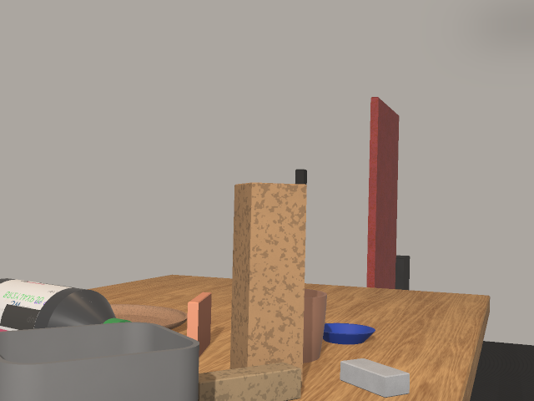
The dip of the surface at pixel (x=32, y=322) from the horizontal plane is 74 deg.
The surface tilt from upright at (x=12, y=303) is 36 deg.
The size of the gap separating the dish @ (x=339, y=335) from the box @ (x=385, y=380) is 12 cm.
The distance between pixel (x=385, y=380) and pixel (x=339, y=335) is 18 cm.
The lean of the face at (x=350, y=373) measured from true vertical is 0 deg.
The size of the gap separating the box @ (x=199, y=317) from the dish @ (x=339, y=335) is 11 cm.
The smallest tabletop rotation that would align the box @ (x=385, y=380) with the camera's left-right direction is 59 deg.
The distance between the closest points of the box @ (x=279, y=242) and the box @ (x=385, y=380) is 4 cm.
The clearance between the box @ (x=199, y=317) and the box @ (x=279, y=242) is 6 cm.
